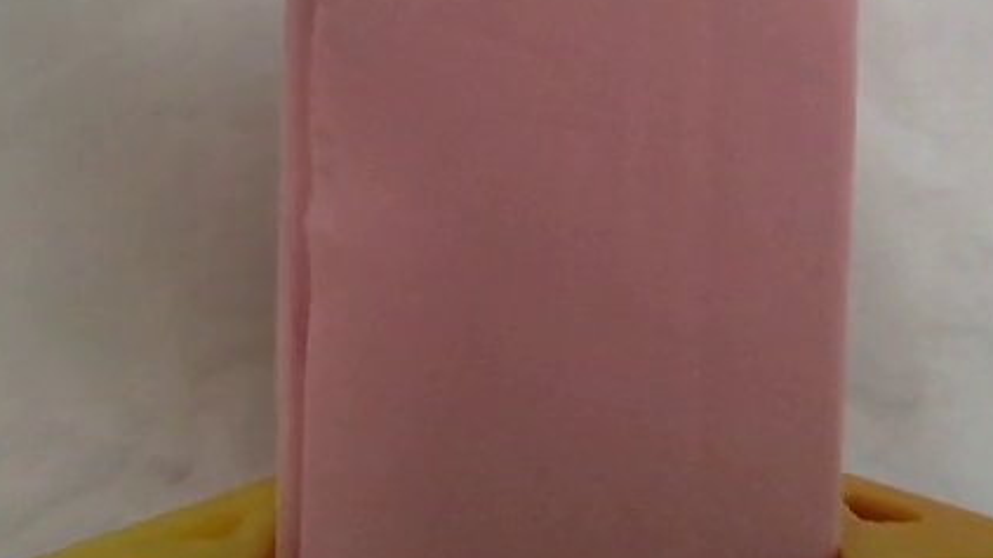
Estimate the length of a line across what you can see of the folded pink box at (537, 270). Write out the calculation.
Physical size ~ 4.2 cm
Endpoints: (283, 265), (846, 277)
Size in the image = sqrt((846 - 283)**2 + (277 - 265)**2) = 563 px
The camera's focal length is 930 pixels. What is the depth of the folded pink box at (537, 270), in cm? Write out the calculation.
Depth = focal length * physical size / size in the image = 930 * 4.2 / 563 = 6.9 cm
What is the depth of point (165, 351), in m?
0.15
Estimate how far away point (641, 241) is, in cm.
6.9
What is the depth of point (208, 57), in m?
0.15
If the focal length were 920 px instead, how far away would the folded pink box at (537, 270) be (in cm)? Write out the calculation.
Depth = focal length * physical size / size in the image = 920 * 4.2 / 563 = 6.9 cm
